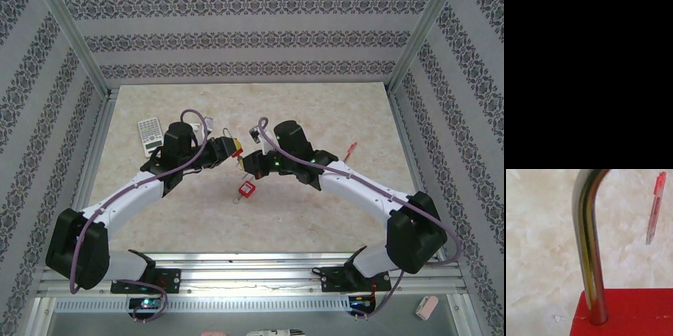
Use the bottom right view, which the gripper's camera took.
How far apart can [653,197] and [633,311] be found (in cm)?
46.4

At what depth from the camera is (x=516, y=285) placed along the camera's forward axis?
1.029ft

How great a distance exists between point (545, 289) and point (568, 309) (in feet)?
0.12

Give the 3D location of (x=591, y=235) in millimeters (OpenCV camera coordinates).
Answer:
(0, -3, 65)

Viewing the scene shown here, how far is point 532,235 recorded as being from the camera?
0.33 metres

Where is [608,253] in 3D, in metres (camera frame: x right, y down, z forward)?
(0.024, 0.001, 0.417)

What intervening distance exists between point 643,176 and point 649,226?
3.07 inches

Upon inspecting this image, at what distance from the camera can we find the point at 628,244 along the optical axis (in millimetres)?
454

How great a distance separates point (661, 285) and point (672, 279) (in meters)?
0.04

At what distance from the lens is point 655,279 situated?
0.50 m

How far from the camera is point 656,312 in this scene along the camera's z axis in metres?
0.07

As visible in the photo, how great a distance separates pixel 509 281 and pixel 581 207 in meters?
0.26

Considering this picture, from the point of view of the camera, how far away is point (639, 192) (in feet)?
1.61

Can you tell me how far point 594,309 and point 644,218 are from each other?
0.43 m

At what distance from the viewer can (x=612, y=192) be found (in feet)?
1.44

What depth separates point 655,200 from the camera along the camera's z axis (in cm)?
52.0

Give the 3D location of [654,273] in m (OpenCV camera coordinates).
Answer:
(0.098, 0.032, 0.495)

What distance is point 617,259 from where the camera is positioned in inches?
16.98
